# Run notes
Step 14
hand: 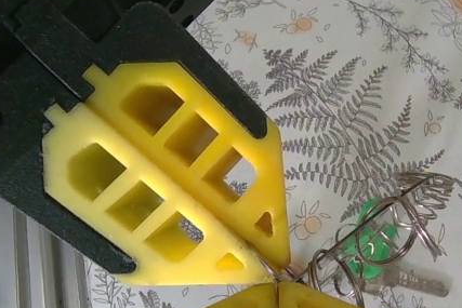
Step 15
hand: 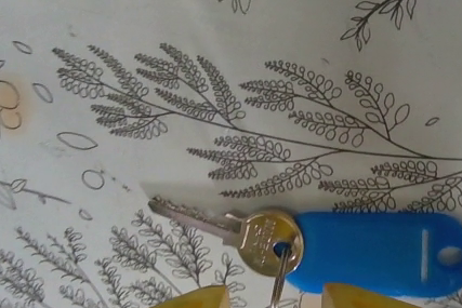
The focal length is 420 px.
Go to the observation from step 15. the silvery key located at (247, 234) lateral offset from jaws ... 0.3 inches left
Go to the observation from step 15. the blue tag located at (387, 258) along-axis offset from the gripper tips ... 0.5 inches
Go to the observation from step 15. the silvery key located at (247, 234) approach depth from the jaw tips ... 0.8 inches
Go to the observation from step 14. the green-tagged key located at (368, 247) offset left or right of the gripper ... 2.2 inches right
